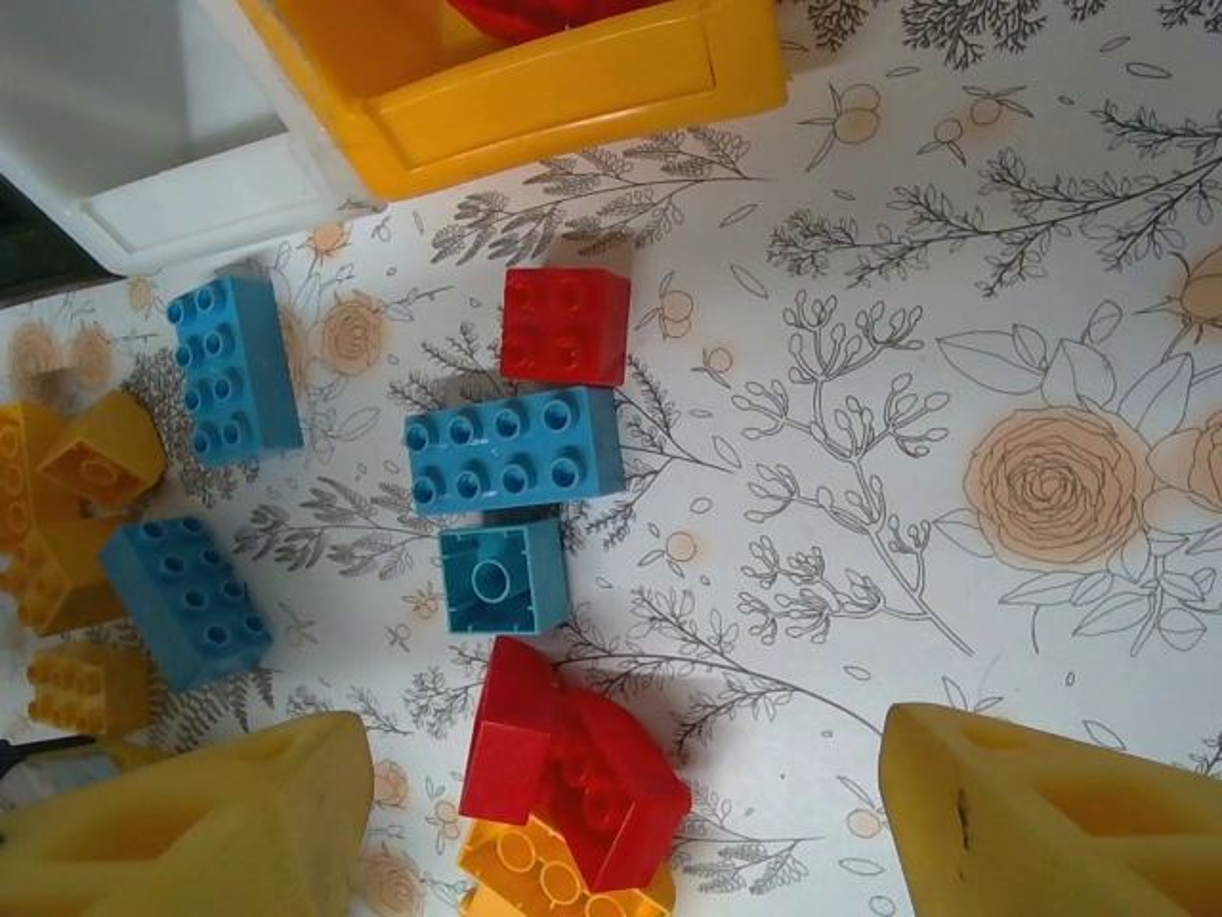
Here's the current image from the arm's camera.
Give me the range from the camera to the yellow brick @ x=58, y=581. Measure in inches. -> about 10.9 in
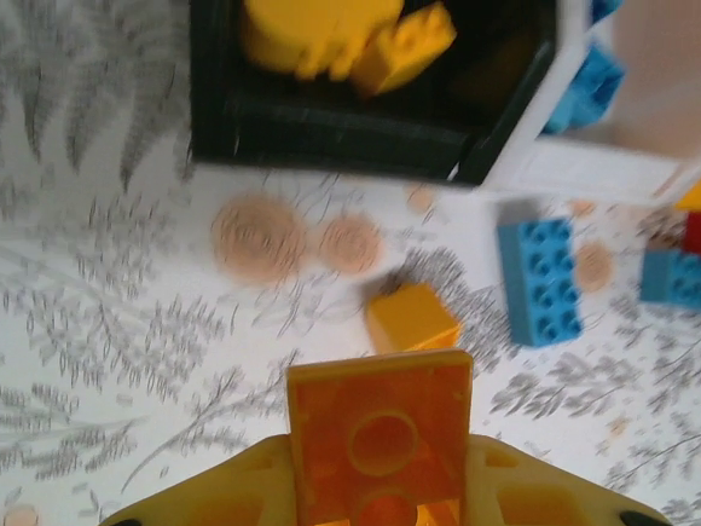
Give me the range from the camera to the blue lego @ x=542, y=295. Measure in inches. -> about 9.1 in
